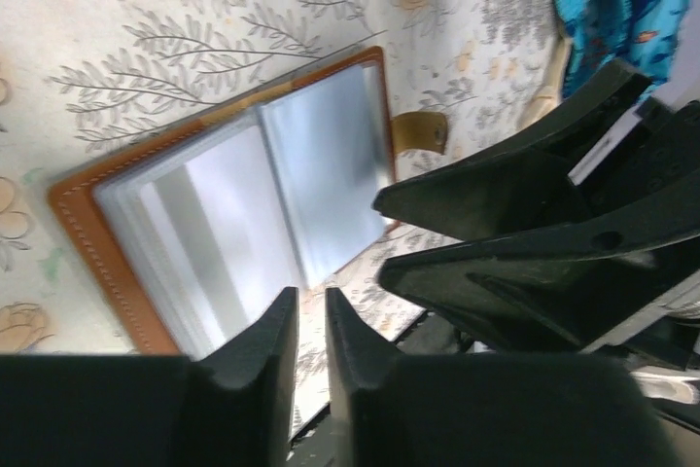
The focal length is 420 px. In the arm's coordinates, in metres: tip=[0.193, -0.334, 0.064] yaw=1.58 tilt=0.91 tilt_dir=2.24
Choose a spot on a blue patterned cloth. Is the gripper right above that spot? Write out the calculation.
Blue patterned cloth: at (624, 29)
Where the gripper would land: (237, 254)
Error right in the image: about 0.391 m
Error up in the image: about 0.113 m
Image right, in the arm's axes = (cos(yaw), sin(yaw)) = (cos(1.58), sin(1.58)) = (-0.009, 1.000)
Image up, in the arm's axes = (-sin(yaw), cos(yaw)) = (-1.000, -0.009)
Move = error right * image right + error up * image up = 0.391 * (-0.009, 1.000) + 0.113 * (-1.000, -0.009) = (-0.117, 0.390) m
Target = tip + move = (0.193, -0.334) + (-0.117, 0.390) = (0.076, 0.056) m
Length of the move = sqrt((-0.117)^2 + 0.390^2) = 0.407 m
Lined up (within 0.02 m)? 0.407 >= 0.02, so no
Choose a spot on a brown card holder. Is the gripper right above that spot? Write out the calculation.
Brown card holder: at (418, 128)
Where the gripper would land: (237, 254)
Error right in the image: about 0.112 m
Error up in the image: about 0.045 m
Image right, in the arm's axes = (cos(yaw), sin(yaw)) = (cos(1.58), sin(1.58)) = (-0.009, 1.000)
Image up, in the arm's axes = (-sin(yaw), cos(yaw)) = (-1.000, -0.009)
Move = error right * image right + error up * image up = 0.112 * (-0.009, 1.000) + 0.045 * (-1.000, -0.009) = (-0.046, 0.112) m
Target = tip + move = (0.193, -0.334) + (-0.046, 0.112) = (0.147, -0.222) m
Length of the move = sqrt((-0.046)^2 + 0.112^2) = 0.121 m
Lined up (within 0.02 m)? 0.121 >= 0.02, so no
